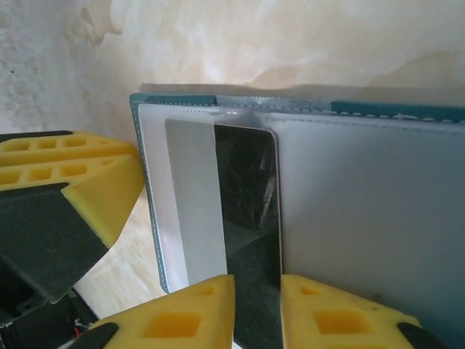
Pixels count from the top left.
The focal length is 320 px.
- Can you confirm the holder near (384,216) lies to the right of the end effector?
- Yes.
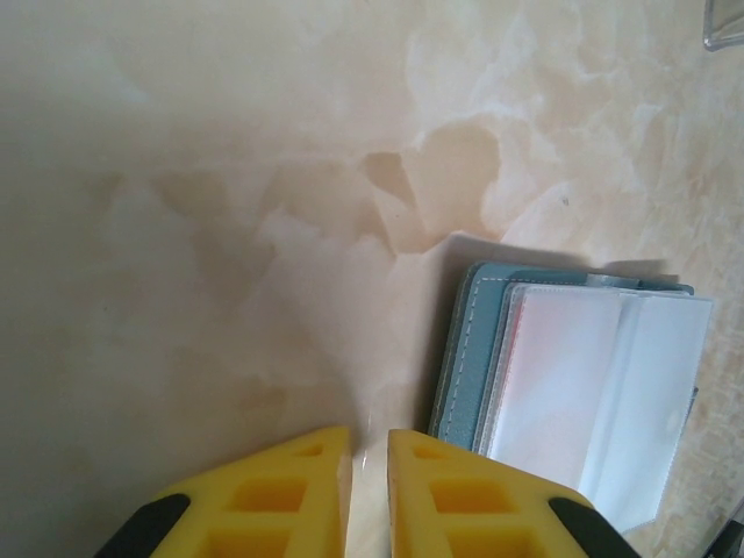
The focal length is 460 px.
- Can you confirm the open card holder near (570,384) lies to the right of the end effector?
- Yes.
